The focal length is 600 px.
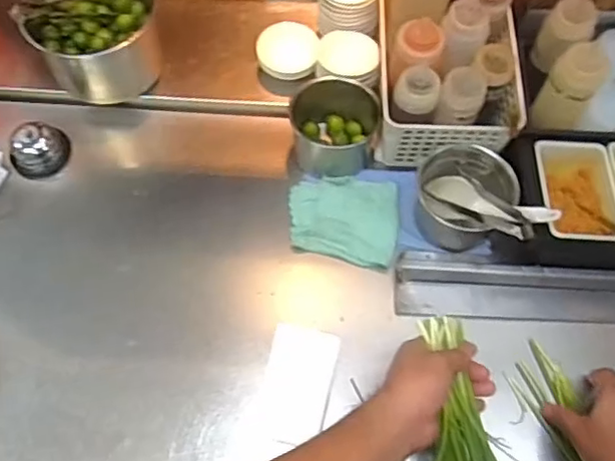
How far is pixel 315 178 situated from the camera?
802mm

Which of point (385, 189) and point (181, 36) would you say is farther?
point (181, 36)

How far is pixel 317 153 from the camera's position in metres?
0.803

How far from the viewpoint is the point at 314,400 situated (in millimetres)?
685

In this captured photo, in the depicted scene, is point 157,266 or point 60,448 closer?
point 60,448

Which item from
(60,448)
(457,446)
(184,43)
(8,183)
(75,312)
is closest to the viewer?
(457,446)

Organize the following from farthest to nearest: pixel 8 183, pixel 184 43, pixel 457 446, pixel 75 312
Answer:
pixel 184 43, pixel 8 183, pixel 75 312, pixel 457 446

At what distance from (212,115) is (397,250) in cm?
32.3

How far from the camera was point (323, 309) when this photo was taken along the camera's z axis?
744 millimetres

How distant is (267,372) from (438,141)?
1.146ft

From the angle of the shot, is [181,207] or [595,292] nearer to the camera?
[595,292]

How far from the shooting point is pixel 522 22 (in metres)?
0.792

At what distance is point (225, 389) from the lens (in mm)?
698

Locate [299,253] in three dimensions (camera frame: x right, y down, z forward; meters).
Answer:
(-0.010, 0.029, 0.776)

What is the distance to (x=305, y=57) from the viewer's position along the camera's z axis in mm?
832

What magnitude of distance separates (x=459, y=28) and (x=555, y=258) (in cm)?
29.7

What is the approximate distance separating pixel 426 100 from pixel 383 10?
0.167m

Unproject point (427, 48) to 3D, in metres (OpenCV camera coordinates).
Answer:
(0.138, -0.210, 0.695)

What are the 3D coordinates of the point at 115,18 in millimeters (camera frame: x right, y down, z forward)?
(-271, -299, 851)

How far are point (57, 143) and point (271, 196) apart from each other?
0.303m

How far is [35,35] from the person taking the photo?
2.613ft

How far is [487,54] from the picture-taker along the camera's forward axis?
0.703m

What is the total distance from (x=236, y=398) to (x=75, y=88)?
0.482 metres
